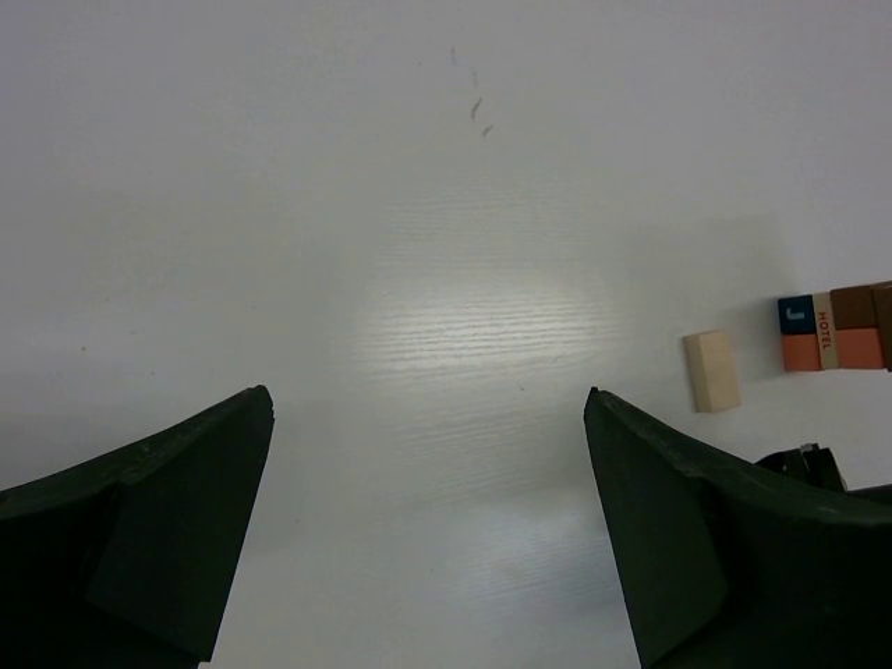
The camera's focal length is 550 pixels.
The separation between the fingertips and the pale wood block at (711, 351) measures 33.3cm.
The camera depth at the orange block at (859, 344) is 39.5cm.
From the hand's current position, the orange block at (859, 344) is to the right.
